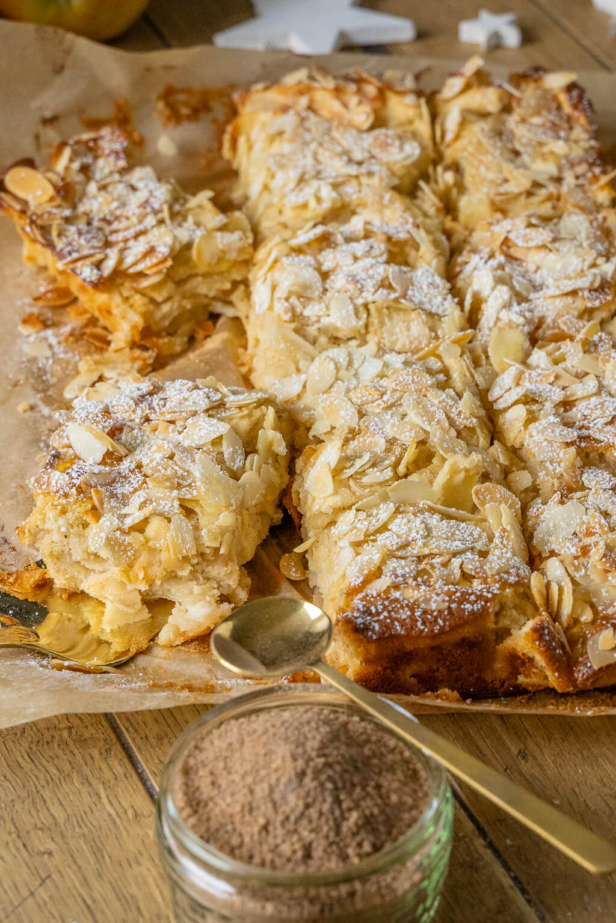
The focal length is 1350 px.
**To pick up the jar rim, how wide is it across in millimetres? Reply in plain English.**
Somewhere near 64mm.

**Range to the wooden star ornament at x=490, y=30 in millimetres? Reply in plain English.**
Depth: 628mm.

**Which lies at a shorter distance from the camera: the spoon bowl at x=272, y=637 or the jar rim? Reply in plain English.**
The jar rim is in front.

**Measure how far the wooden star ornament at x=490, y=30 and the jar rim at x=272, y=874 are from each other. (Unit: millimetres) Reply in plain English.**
449mm or so.

